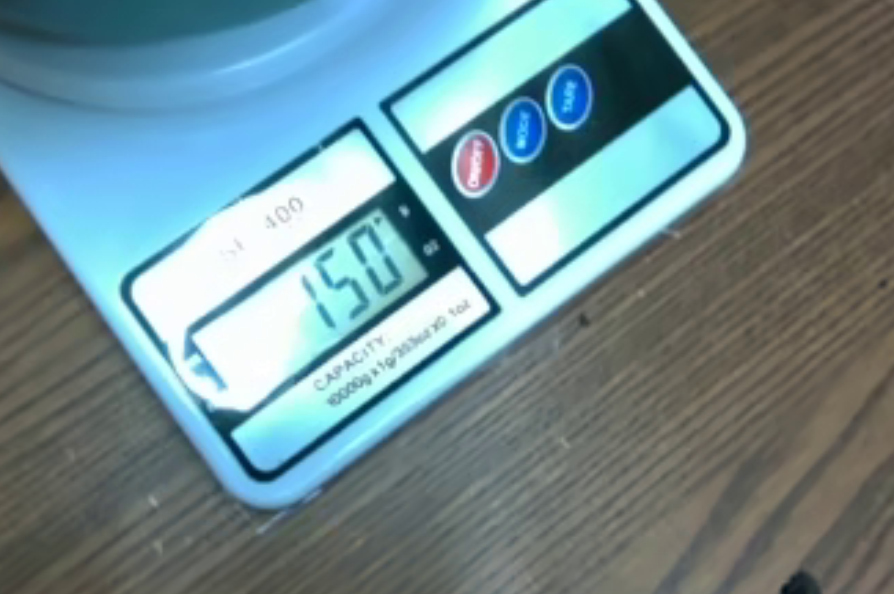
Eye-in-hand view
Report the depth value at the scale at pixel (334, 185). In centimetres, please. Close to 20.6 cm.
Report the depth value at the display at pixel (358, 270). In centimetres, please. Close to 20.4 cm.
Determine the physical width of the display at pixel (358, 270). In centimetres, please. Around 2.1 cm, I'd say.
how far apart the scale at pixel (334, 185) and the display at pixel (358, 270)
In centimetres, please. Roughly 2.1 cm in a straight line.
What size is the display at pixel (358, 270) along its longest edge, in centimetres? 5.4 cm or so.
